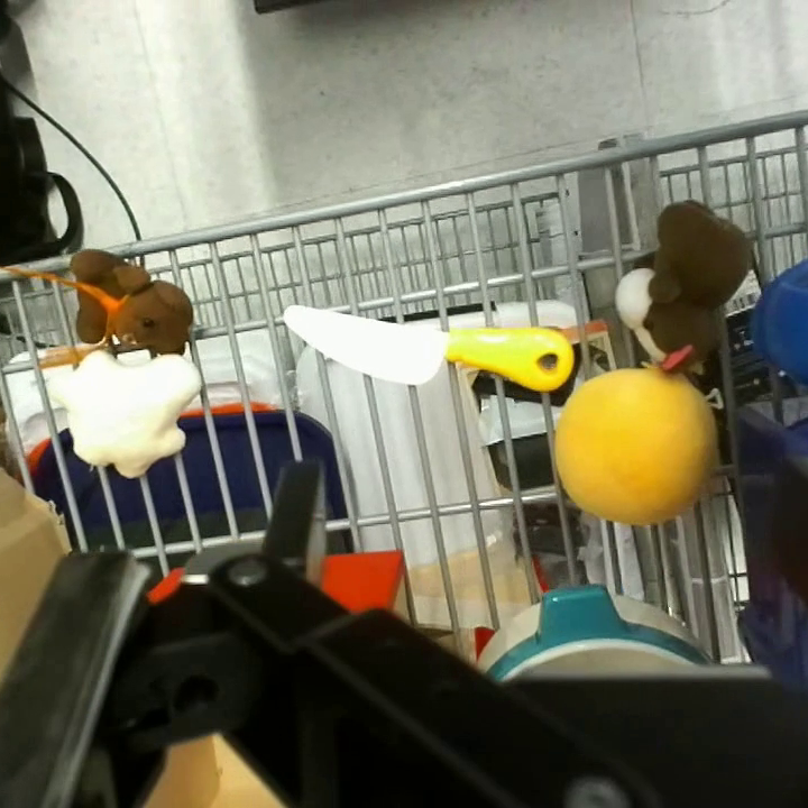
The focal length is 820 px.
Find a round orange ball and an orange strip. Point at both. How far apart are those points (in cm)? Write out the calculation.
Round orange ball: at (637, 446), depth ≈ 32.0 cm
Orange strip: at (116, 304), depth ≈ 36.1 cm
Offset in the image plane ≈ 22.5 cm
Depth offset = 36.1 − 32.0 = 4.1 cm
Total distance = √(offset in the image plane² + depth offset²) = √(22.5² + 4.1²) = 22.9 cm
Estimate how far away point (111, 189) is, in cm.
109.4
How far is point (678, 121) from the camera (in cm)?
102.4
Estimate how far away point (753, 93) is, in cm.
100.9
